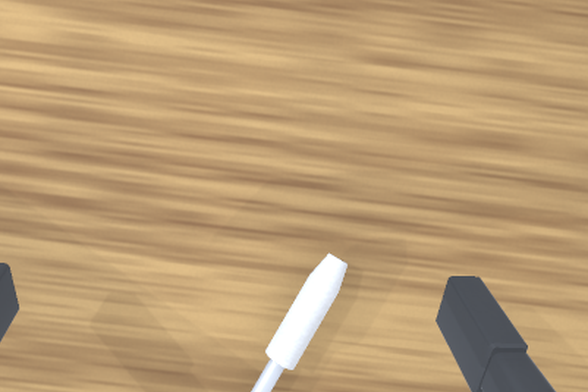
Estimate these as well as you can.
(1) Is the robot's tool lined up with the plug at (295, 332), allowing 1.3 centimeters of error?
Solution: No
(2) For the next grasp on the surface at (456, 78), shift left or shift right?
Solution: The surface at (456, 78)? right.
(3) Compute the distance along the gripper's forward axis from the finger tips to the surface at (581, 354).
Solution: 1.3 centimeters.
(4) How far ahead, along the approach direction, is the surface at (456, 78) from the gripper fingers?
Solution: That'd be 4.3 centimeters.
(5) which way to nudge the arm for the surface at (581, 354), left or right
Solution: The answer is right.
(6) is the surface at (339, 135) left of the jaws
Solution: No
